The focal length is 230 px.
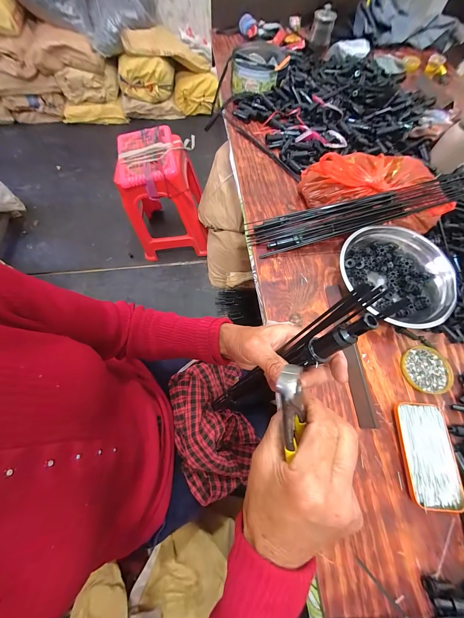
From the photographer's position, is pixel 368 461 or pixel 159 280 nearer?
pixel 368 461

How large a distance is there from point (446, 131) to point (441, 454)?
761 millimetres

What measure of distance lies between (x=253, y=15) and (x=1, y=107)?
77.53 inches

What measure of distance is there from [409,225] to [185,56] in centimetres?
225.0

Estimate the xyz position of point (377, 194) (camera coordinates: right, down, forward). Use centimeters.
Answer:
(30.9, -24.3, 49.1)

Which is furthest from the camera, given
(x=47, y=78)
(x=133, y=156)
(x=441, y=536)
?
(x=47, y=78)

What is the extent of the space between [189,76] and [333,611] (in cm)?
281.3

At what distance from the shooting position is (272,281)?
0.50 m

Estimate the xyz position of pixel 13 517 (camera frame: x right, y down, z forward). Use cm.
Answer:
(-15.0, 14.3, 15.8)

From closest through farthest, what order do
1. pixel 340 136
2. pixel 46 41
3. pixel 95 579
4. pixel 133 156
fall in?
pixel 95 579
pixel 340 136
pixel 133 156
pixel 46 41

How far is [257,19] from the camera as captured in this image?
1.00m

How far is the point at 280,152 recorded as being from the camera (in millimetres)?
664

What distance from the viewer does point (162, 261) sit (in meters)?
1.41

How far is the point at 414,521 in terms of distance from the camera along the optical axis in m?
0.34

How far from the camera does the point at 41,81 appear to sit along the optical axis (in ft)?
5.47

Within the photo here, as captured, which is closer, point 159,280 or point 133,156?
point 133,156

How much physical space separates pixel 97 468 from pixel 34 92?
8.833 ft

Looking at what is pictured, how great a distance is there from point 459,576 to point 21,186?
99.63 inches

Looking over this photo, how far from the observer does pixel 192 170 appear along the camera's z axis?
116.3 cm

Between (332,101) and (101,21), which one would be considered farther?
(101,21)

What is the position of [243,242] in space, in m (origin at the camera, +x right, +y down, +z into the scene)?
(0.052, -0.290, 1.001)

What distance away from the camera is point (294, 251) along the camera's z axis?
1.754 ft

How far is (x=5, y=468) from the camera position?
6.41 inches
